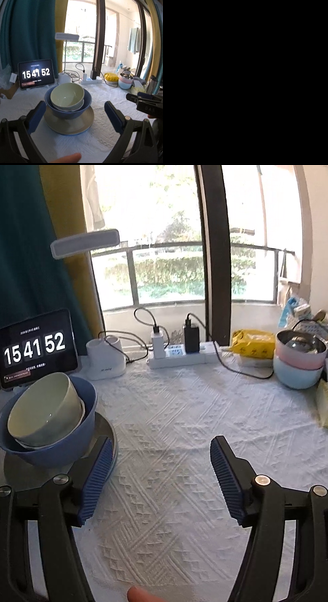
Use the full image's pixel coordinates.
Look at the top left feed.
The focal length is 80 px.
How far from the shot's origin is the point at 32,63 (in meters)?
0.423

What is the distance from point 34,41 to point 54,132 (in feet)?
1.752

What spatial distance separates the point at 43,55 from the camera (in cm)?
46.0

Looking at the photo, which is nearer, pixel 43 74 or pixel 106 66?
pixel 43 74

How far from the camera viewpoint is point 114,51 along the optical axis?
2.172 metres

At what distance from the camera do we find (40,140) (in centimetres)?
17.3

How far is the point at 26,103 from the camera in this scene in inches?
12.01

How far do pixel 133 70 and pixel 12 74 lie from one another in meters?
2.835

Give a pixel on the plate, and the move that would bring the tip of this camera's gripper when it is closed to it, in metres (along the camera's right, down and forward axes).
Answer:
[68,124], offset (-0.031, 0.122, 0.116)

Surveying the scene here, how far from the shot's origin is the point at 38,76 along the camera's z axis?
1.449 ft

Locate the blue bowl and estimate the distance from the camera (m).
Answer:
(67, 115), 0.212 m

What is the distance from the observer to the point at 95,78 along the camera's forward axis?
60.1cm

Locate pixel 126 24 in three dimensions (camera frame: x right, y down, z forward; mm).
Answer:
(1620, -1932, 1758)

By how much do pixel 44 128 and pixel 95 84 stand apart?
46.0cm

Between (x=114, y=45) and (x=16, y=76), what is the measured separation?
250.9 cm

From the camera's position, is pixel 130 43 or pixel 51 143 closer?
pixel 51 143

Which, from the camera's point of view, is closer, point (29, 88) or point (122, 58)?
point (29, 88)

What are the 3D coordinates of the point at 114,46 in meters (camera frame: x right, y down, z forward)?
(1.059, -1.083, 2.083)

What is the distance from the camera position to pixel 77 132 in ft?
0.651
